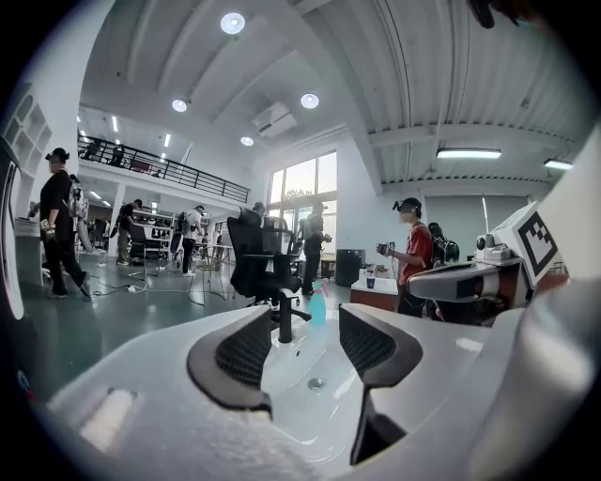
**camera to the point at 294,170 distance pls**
5.32 m

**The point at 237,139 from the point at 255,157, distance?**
1.17 m

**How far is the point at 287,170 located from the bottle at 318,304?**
5.84 m

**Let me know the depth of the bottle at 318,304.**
0.56 m

